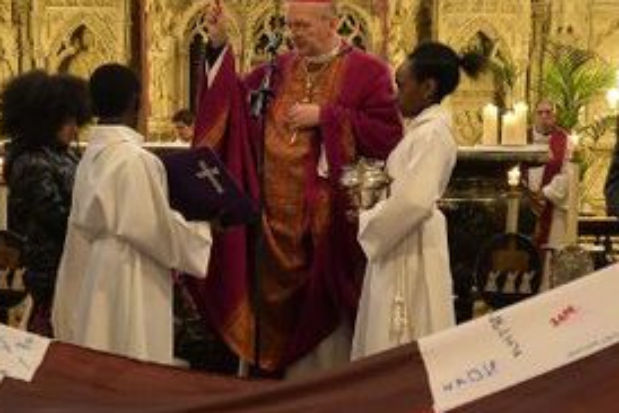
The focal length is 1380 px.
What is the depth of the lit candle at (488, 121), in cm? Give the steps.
Edges: (490, 102), (489, 146)
Actual size ≈ 32.6 cm
Size in the image = √((490 − 489)² + (146 − 102)²) = 44 px
Distance from the camera = focal length × actual size ÷ size in the image = 1380 × 32.6 ÷ 44 = 1022.5 cm
